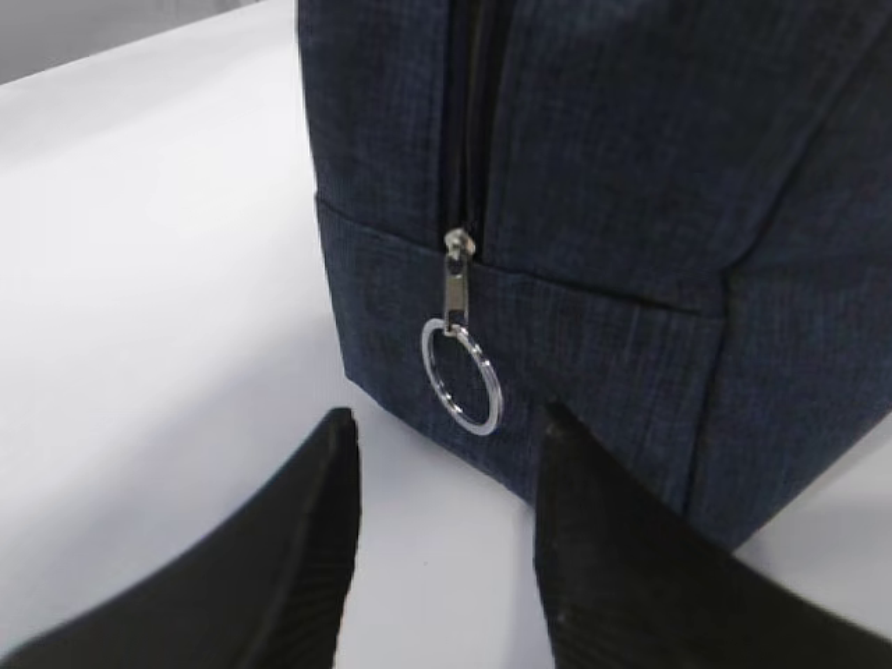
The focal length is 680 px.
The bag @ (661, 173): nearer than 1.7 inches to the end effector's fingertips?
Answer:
No
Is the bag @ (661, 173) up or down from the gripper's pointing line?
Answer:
Up
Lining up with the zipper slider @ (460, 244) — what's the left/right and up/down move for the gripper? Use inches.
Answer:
Right by 0 inches; up by 1 inch
